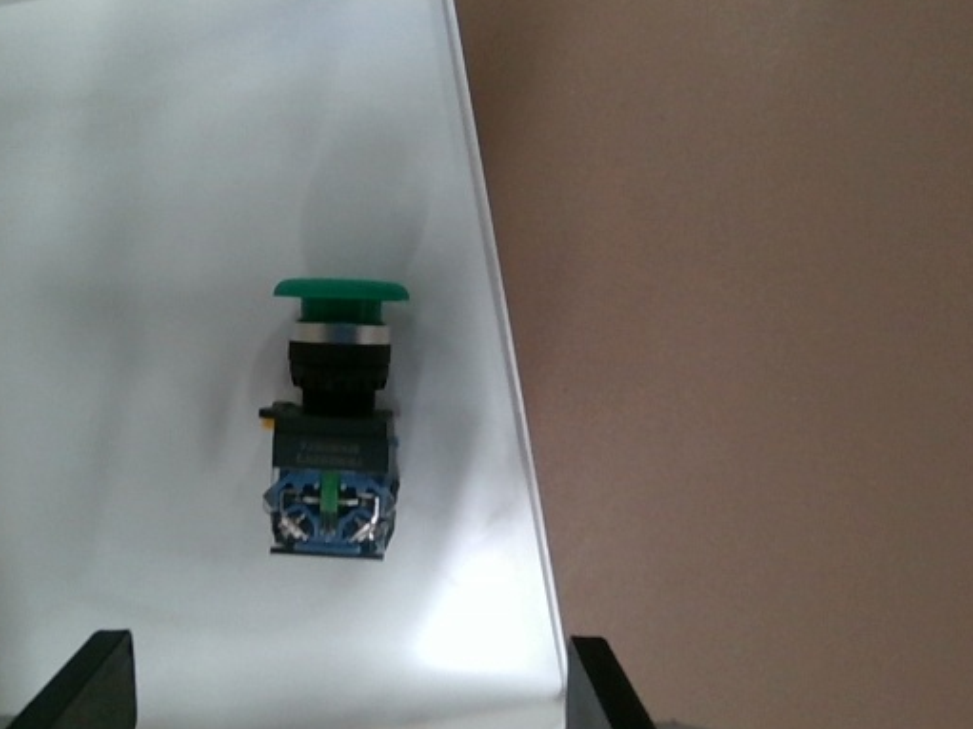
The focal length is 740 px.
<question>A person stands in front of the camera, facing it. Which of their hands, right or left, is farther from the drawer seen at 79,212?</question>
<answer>left</answer>
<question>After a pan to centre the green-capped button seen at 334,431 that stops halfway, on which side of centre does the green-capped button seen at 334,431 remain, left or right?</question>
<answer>left</answer>
